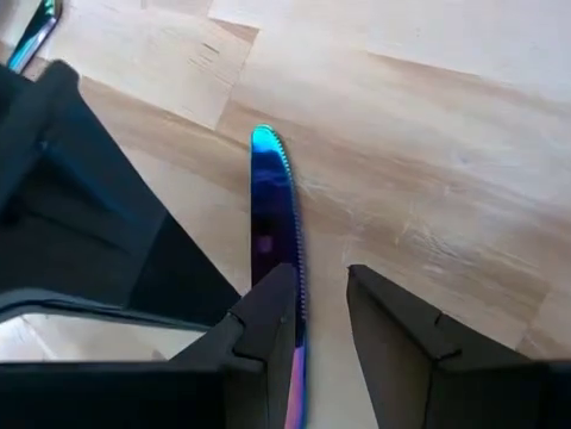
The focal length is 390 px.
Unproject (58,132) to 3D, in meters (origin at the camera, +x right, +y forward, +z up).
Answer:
(-0.051, 0.087, 0.018)

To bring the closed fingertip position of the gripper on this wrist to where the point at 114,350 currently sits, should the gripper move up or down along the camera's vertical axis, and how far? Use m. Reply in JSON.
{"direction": "down", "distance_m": 0.039}

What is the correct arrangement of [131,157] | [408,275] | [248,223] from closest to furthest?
[408,275]
[248,223]
[131,157]

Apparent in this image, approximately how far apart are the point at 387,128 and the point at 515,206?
0.042 m

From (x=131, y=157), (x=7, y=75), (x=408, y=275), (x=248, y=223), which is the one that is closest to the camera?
(x=7, y=75)

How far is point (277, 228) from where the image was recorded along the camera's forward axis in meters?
0.132

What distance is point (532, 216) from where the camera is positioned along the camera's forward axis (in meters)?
0.096

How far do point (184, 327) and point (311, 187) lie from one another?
0.059 metres

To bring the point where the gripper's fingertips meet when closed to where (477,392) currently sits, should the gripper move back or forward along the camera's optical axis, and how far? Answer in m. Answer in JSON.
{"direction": "back", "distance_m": 0.061}

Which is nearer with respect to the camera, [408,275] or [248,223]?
[408,275]

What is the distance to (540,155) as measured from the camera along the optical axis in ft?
0.318

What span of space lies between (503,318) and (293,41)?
113mm

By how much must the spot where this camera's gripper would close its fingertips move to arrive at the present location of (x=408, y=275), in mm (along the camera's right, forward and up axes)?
(23, 0, 1)

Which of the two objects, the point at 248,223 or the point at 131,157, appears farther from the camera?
the point at 131,157

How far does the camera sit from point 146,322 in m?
0.099

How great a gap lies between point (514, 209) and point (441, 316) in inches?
1.72

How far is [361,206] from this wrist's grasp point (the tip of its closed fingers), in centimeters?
2.6

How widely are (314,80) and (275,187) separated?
0.130ft

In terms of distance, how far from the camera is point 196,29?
16.6 centimetres

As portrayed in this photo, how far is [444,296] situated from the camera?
10.4 cm

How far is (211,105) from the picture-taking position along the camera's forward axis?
0.156m

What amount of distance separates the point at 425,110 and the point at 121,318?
10.3 cm

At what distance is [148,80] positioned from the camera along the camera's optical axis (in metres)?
0.178

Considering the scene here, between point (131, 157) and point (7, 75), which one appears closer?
point (7, 75)

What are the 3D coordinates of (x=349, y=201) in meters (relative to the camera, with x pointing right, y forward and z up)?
(0.020, 0.121, 0.004)

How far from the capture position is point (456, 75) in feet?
0.361

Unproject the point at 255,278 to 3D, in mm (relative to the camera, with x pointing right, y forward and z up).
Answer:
(-10, 132, -22)
